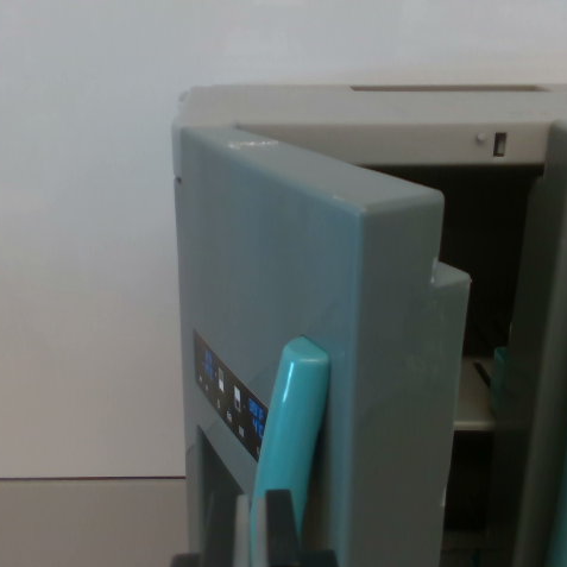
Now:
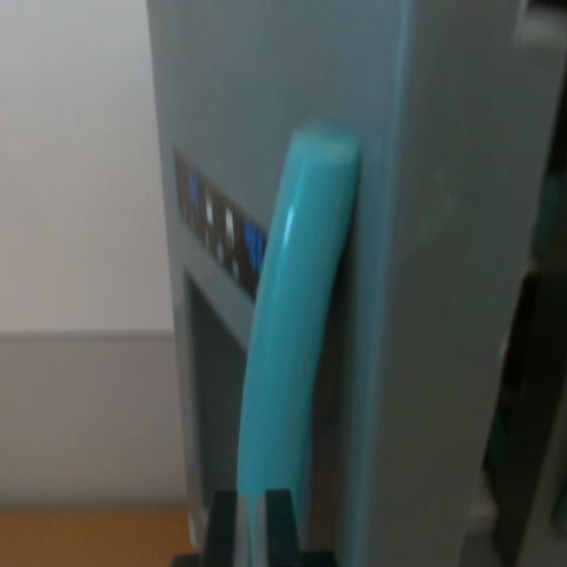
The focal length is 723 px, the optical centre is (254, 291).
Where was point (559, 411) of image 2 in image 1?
[518, 549]
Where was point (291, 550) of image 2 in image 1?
on the gripper
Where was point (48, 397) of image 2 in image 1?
[59, 531]
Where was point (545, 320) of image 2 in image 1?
[501, 468]
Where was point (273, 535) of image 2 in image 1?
on the gripper
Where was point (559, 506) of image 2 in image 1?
out of view
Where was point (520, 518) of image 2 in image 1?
out of view
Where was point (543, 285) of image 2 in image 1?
[499, 438]
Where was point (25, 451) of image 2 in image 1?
out of view
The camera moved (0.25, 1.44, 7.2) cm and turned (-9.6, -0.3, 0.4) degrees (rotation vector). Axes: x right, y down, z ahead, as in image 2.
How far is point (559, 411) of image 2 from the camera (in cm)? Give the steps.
In image 1: (518, 549)
Lens distortion: small
Without the rotation = (518, 549) rotated by (9.6, 0.3, -0.4) degrees = (512, 418)
Parallax in x = 512 − 559 = -47 px
Pixels from centre = 512 − 254 = 258 px
Depth = (focal length × move right − pixels from centre × move ahead) / parallax = (723 × 0.25 − 258 × 7.2) / (-47) = (180.75 − 1857.6) / (-47) = -1676.85 / (-47) = 35.7 cm
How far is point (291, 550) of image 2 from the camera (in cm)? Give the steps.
In image 1: it moves with the camera, so can't triangulate
Depth by eye ≈ 12.2 cm
